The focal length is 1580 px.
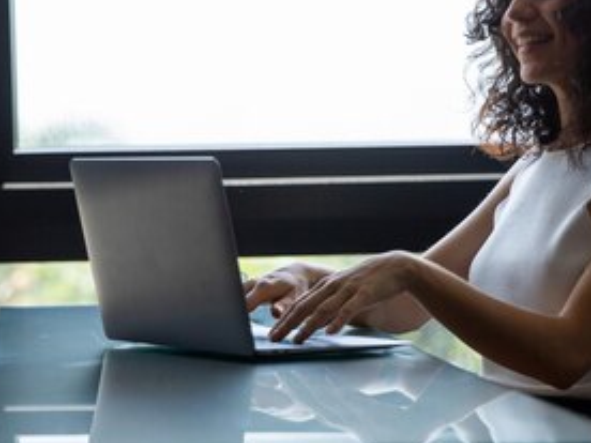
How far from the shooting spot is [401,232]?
263 cm

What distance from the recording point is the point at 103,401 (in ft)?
4.08

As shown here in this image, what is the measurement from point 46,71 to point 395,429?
1733mm

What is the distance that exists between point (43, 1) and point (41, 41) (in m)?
0.07

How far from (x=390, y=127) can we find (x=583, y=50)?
2.19 feet

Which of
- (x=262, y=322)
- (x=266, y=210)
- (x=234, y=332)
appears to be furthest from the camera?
(x=266, y=210)

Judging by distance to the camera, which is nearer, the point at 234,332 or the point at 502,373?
the point at 234,332

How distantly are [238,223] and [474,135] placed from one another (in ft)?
1.38

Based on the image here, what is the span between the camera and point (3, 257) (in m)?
2.56

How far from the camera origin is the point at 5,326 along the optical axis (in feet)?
6.53

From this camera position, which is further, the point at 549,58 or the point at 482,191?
the point at 482,191

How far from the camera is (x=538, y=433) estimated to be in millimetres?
969

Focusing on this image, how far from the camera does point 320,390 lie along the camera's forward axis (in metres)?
1.30

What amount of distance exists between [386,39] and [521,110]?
0.47 m

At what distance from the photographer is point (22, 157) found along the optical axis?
2.61 metres

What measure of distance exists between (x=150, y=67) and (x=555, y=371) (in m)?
1.11

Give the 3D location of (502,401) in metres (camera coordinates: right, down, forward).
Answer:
(0.15, 0.13, 1.17)

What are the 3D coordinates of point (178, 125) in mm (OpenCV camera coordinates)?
(-197, -163, 2674)

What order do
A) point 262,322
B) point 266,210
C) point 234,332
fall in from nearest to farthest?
point 234,332
point 262,322
point 266,210

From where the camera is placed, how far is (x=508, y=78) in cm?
233

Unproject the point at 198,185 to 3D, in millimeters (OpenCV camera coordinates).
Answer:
(-95, -35, 1538)

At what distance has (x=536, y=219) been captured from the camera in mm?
2058
